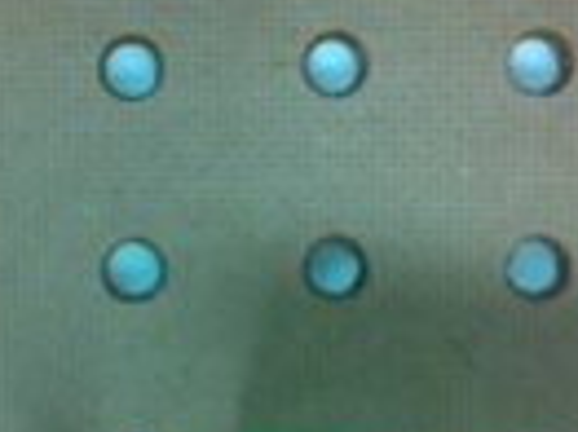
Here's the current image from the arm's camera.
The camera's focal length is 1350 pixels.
Operator: Is the spot at column 465, row 218 out past 0.3 meters from the camera? (Y/N)
Robot: N
Operator: Estimate the camera's range to the spot at column 280, row 319. Report lengths in m. Roughly is fine. Tell me briefly.
Robot: The estimated depth of the spot at column 280, row 319 from the camera is 0.16 meters.
Operator: Let me know the depth of the spot at column 509, row 125. Report lengths in m. Roughly is fine. Tell me briefly.
Robot: In camera coordinates, the spot at column 509, row 125 has a depth of 0.17 meters.
